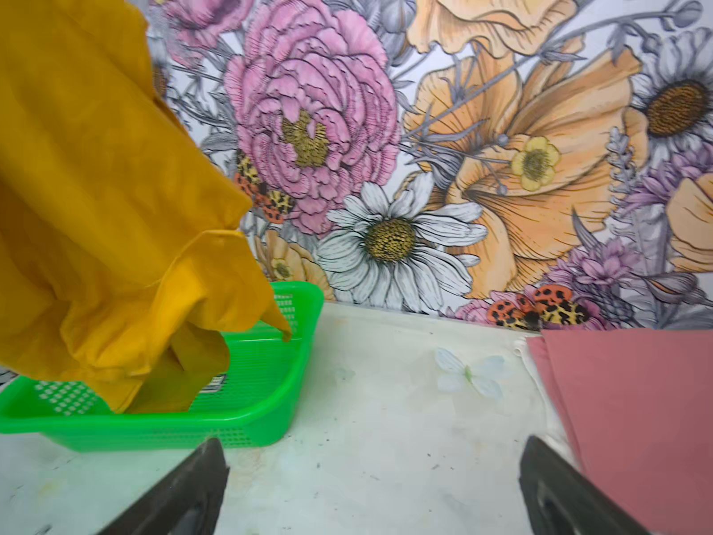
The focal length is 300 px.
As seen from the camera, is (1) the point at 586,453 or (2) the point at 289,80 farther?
(2) the point at 289,80

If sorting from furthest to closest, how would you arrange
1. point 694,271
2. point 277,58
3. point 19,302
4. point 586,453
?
point 277,58, point 694,271, point 586,453, point 19,302

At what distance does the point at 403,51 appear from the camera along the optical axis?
0.430 metres

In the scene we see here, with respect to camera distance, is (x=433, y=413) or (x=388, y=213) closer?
(x=433, y=413)

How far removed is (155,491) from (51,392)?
502 millimetres

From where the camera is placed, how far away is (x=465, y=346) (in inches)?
18.55

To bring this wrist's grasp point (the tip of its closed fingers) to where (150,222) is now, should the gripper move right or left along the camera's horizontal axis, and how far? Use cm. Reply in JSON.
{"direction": "left", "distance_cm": 15.0}

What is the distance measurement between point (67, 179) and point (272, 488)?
0.322 m

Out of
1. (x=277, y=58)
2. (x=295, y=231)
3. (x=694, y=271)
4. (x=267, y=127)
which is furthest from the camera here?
(x=295, y=231)

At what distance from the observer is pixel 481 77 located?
40.1 cm

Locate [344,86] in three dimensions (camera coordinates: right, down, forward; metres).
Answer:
(-0.017, -0.264, 0.486)

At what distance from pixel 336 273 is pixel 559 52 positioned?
1.578 ft

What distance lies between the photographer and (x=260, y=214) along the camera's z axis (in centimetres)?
67.8

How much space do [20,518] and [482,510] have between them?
1.679ft

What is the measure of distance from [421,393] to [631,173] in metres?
0.380

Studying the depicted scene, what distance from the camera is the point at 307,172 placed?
0.580m

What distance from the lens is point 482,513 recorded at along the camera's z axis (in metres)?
0.275

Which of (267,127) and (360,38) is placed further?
(267,127)

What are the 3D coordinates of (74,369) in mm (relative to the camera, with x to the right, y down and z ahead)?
(-232, 79, 257)

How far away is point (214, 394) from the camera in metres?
0.462

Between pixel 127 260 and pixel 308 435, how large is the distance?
27.9cm

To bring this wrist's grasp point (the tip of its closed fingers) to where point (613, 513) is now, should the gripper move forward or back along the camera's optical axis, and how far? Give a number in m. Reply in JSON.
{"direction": "back", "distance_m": 0.034}

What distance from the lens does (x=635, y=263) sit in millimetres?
403

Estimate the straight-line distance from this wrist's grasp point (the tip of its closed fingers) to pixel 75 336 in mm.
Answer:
265

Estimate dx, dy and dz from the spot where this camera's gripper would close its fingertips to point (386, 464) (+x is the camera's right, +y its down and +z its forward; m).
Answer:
(0.031, 0.156, 0.240)

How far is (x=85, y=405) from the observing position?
1.392ft

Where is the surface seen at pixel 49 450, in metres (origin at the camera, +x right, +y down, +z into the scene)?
(-0.419, 0.234, 0.419)
